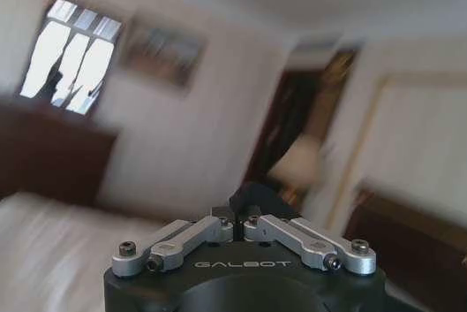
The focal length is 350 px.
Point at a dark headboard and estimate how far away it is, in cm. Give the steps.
Position in the image: (438, 260)
Endpoints: (400, 287), (436, 216)
Size in pixels = sqrt((436 - 400)**2 + (287 - 216)**2) = 80 px
Actual size ~ 43.6 cm
Distance = focal length * actual size / size in pixels = 350 * 43.6 / 80 = 190.8 cm
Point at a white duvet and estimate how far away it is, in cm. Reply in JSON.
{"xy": [22, 279], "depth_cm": 104.8}
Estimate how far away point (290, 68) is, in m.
3.666
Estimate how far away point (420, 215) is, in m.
1.892
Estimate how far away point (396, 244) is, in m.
1.982
